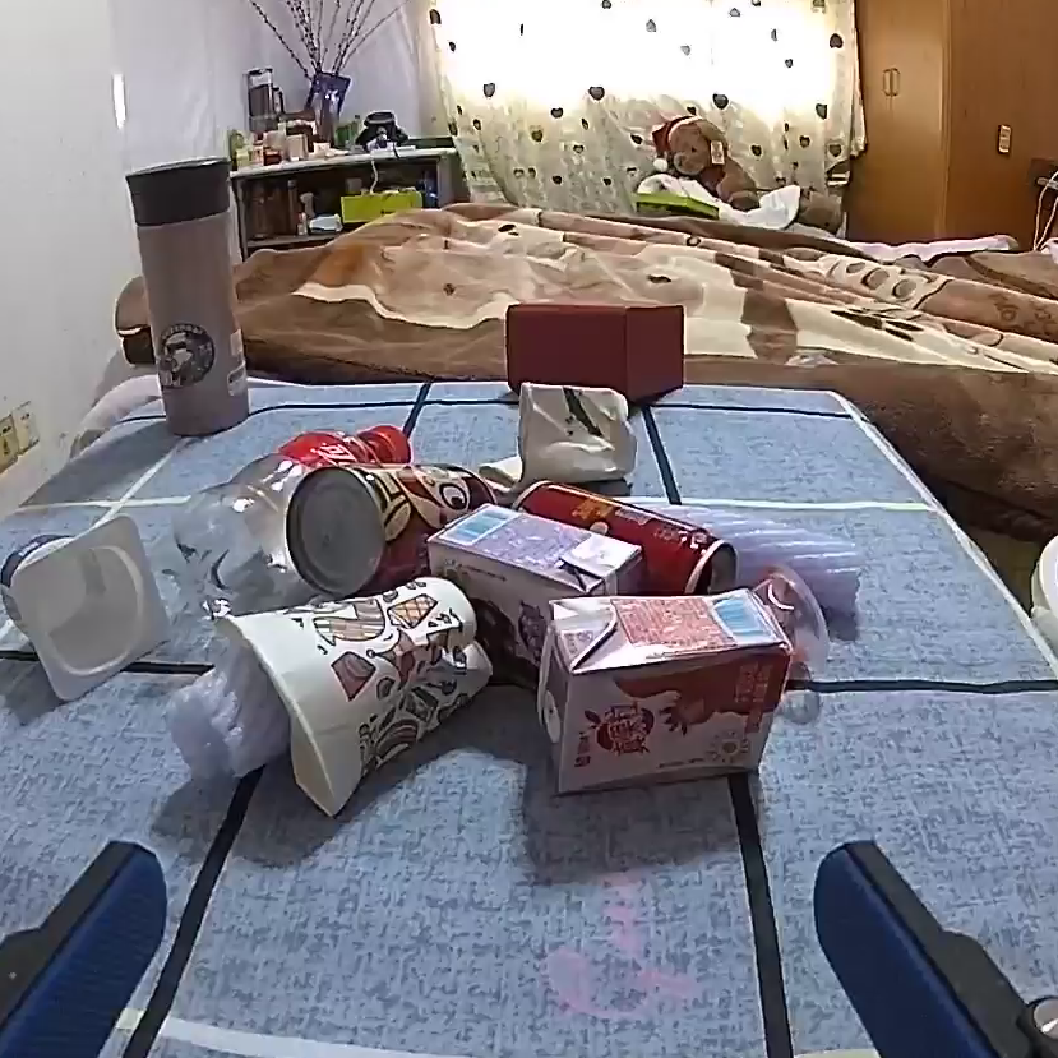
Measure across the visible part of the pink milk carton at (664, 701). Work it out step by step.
Real span: about 5.9 cm
Edges: (660, 596), (668, 780)
Span in pixels = sqrt((668 - 660)^2 + (780 - 596)^2) = 184 px
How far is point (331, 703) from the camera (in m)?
0.228
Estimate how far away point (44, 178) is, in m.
1.272
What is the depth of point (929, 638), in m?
0.302
